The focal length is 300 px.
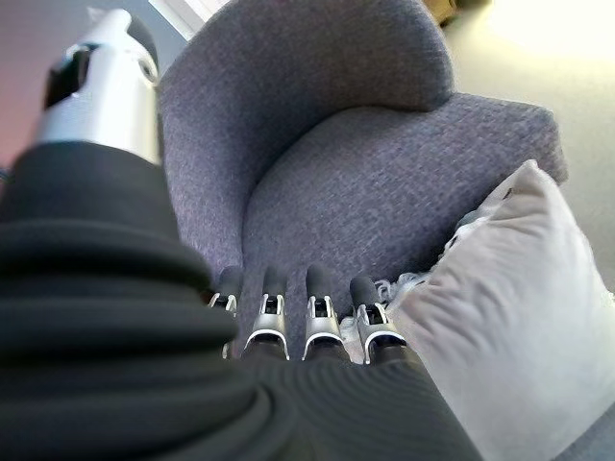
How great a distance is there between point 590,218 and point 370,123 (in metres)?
0.54

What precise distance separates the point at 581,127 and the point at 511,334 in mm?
808

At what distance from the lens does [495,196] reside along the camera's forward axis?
1.424 ft

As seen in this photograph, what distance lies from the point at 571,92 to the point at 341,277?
3.314 ft

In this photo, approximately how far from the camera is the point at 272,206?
2.442 ft

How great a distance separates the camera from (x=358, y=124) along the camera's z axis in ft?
2.37

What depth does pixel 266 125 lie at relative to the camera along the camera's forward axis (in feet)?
3.01

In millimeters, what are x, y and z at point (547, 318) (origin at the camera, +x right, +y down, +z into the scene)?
(315, 130, 370)

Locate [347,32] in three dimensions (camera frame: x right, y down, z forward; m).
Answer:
(0.132, -0.387, 0.662)

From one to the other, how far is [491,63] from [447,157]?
1078 mm

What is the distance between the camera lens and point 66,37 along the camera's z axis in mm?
912

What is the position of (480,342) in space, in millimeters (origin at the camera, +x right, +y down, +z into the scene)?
(238, 161, 375)

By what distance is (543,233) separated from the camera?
0.38 m

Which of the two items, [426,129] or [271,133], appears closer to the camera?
[426,129]

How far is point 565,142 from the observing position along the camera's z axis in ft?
2.78

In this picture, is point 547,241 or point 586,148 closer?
point 547,241

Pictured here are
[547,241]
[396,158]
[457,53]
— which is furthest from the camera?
[457,53]

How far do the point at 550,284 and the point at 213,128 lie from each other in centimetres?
79.8

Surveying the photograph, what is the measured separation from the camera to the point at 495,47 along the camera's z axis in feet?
4.22

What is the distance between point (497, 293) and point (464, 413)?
0.16 meters

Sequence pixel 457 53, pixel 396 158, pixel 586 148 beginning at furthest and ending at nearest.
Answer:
pixel 457 53 > pixel 586 148 > pixel 396 158

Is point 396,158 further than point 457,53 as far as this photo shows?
No

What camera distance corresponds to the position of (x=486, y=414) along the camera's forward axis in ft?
1.29
